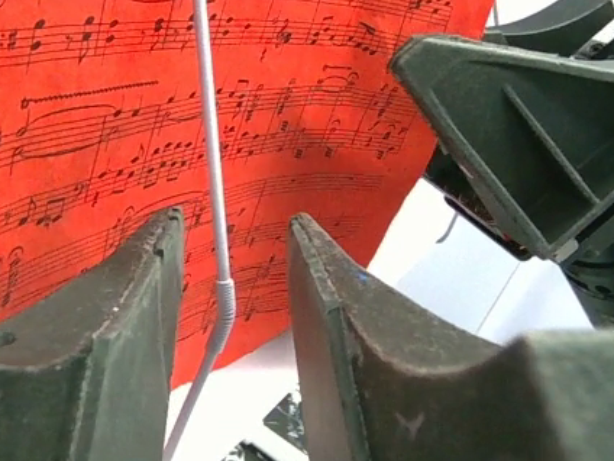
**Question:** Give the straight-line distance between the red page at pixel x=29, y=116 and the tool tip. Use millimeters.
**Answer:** 53

